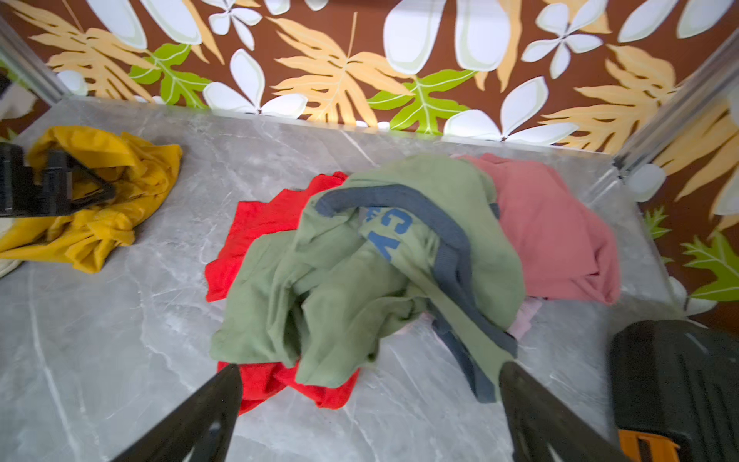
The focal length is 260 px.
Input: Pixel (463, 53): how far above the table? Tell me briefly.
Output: It's 12.8 cm up.
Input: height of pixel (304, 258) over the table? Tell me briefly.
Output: It's 11.4 cm up.
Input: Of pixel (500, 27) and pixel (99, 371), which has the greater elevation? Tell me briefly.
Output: Pixel (500, 27) is higher.
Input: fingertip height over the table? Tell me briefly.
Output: The tips are 22.7 cm up.
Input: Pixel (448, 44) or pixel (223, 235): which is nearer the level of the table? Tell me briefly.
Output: Pixel (223, 235) is lower.
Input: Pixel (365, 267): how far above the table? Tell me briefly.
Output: Its height is 13.8 cm.
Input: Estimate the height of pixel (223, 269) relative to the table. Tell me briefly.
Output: It's 3.6 cm up.
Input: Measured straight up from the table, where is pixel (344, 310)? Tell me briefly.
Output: It's 13.6 cm up.
